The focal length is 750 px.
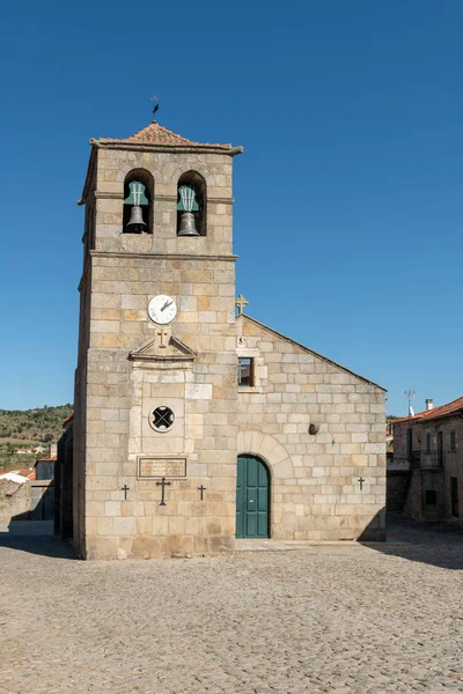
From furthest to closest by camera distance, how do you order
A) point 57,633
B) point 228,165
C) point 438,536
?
point 438,536
point 228,165
point 57,633

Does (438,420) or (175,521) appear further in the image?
(438,420)

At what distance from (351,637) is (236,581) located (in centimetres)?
397

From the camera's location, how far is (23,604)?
998 centimetres

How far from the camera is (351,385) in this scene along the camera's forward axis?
1767 centimetres

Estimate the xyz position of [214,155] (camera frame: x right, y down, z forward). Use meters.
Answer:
(-0.34, -3.92, 15.42)

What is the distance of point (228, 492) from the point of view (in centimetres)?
1455

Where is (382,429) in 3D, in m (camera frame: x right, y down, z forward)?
(3.54, 1.94, 17.67)

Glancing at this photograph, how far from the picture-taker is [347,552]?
1536 centimetres

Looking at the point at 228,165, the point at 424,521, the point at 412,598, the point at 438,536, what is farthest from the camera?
the point at 424,521

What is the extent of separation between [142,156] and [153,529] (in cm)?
737

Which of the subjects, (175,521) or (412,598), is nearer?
(412,598)

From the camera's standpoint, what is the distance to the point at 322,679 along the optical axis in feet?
21.0

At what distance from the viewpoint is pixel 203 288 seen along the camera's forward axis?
49.3ft

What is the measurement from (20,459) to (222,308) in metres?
44.0

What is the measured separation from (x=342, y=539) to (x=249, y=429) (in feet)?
10.7

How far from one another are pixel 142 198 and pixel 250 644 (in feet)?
32.8

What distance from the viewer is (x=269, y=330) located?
17578mm

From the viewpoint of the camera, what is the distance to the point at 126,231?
15.6 m

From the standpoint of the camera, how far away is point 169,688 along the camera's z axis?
6.21m

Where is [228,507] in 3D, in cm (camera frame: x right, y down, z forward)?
(-6, 309, 1452)

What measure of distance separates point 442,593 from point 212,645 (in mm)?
4395

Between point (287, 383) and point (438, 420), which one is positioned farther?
point (438, 420)
